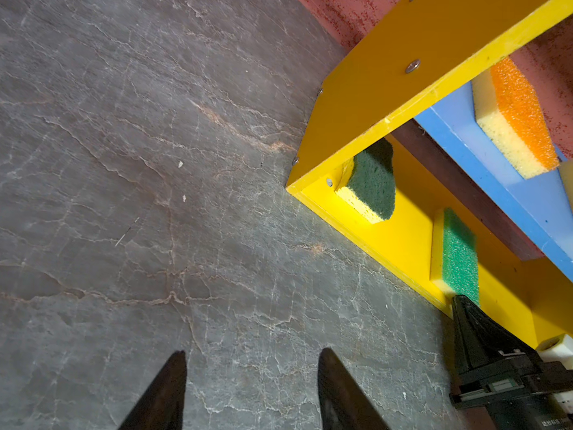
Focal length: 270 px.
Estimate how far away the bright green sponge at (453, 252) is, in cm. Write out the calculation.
True size ~ 11.6 cm
Endpoints: (451, 209), (455, 294)
Size in pixels = sqrt((455 - 451)**2 + (294 - 209)**2) = 85 px
Depth = focal length * true size / size in pixels = 270 * 11.6 / 85 = 36.8 cm
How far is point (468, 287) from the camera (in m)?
0.35
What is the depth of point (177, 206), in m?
0.22
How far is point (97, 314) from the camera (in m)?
0.17
